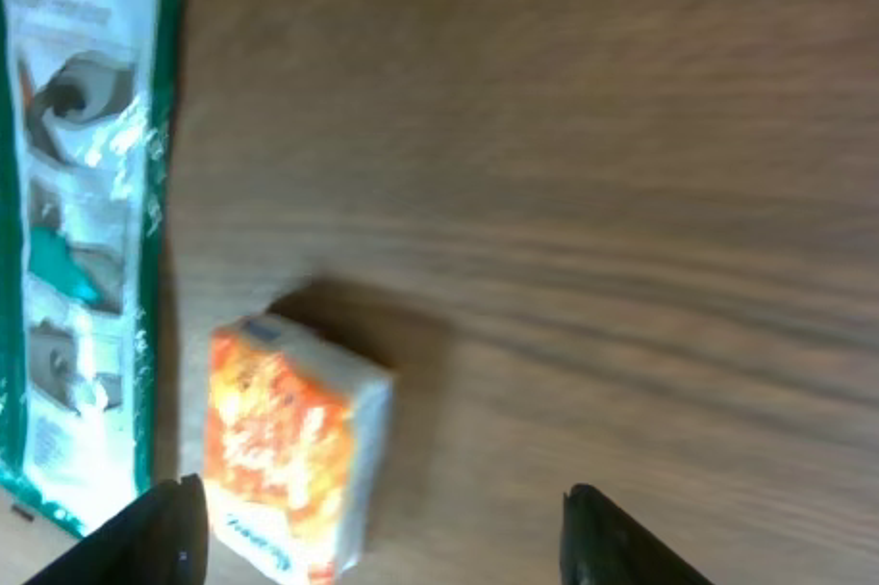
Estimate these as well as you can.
Edge to edge, the packet located at column 299, row 406 spans 5 cm.
The packet located at column 299, row 406 sits 17 cm from the camera.
At full length, the packet located at column 299, row 406 measures close to 8 cm.
